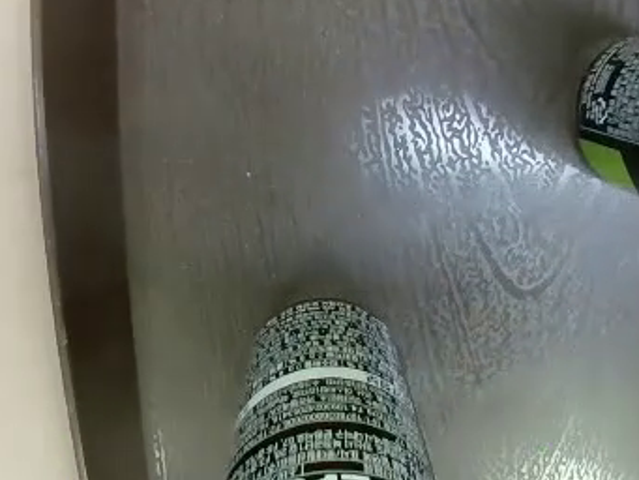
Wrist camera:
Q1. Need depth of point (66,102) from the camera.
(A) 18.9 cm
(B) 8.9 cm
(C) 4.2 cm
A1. A

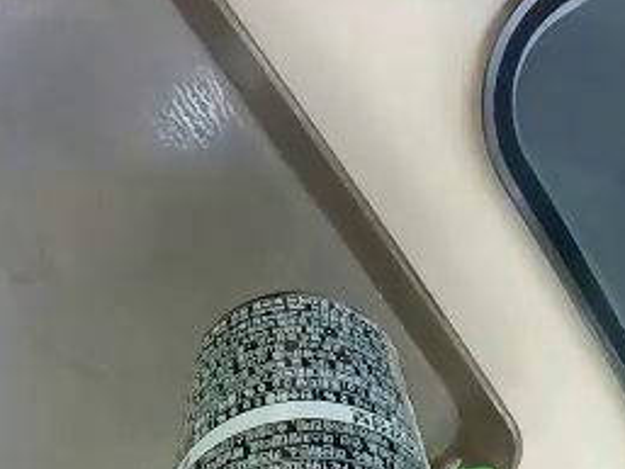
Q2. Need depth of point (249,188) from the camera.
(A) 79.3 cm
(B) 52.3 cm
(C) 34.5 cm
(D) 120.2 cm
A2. C

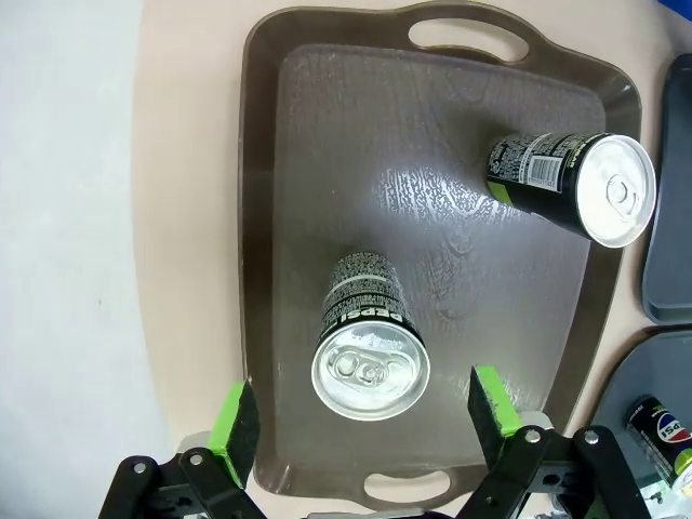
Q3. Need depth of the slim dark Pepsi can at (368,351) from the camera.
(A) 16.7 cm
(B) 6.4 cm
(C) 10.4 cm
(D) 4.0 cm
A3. A

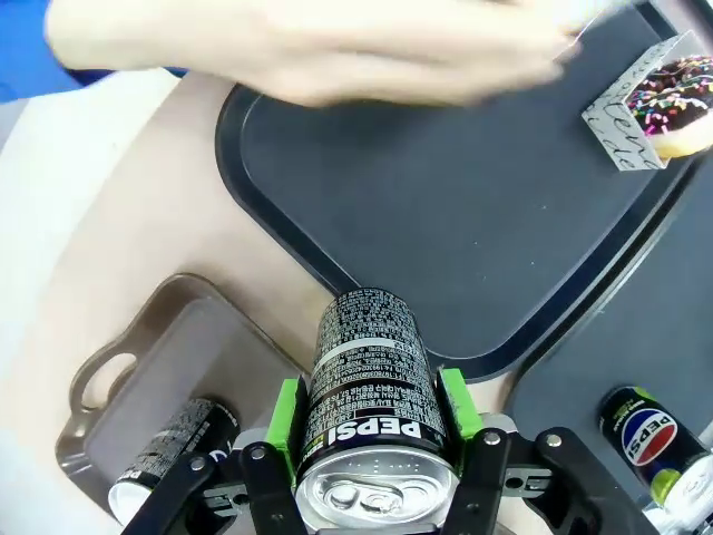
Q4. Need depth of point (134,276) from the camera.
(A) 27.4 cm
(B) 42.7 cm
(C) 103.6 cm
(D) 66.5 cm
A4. A

